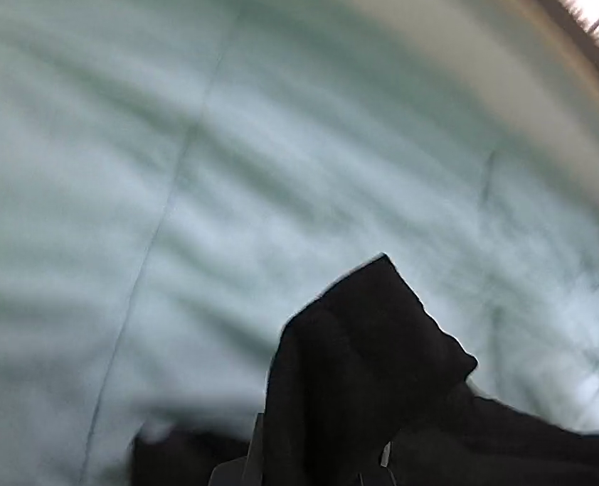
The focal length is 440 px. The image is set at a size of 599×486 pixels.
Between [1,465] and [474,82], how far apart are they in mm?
722

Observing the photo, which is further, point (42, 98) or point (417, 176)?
point (417, 176)

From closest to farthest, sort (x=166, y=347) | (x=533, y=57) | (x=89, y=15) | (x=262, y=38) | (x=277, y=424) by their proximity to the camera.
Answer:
1. (x=277, y=424)
2. (x=166, y=347)
3. (x=89, y=15)
4. (x=262, y=38)
5. (x=533, y=57)

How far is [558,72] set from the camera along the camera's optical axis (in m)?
0.577

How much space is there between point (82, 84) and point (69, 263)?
16.1 cm

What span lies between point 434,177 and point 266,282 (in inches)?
11.63

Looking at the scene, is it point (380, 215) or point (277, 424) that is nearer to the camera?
point (277, 424)

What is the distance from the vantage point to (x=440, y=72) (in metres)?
0.596

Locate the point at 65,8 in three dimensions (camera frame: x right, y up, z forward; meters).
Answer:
(-0.221, 0.235, 0.334)

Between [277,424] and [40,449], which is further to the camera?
[40,449]

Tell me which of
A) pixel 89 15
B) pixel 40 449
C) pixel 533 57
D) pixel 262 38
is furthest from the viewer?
pixel 533 57

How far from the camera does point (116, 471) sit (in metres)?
0.186

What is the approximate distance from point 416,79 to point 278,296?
1.336ft

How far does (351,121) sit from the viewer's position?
467 mm

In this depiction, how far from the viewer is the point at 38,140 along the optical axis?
258mm

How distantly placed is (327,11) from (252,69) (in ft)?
0.591

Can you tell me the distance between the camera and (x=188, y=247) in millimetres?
283

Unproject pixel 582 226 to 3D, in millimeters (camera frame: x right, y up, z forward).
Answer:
(488, 45, 646)

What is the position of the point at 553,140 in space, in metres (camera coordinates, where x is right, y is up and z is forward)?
(0.439, 0.195, 0.663)

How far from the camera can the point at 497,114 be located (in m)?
0.646

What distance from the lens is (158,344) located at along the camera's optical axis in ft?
0.774

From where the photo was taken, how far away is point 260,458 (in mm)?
89

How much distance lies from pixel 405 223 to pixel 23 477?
15.51 inches
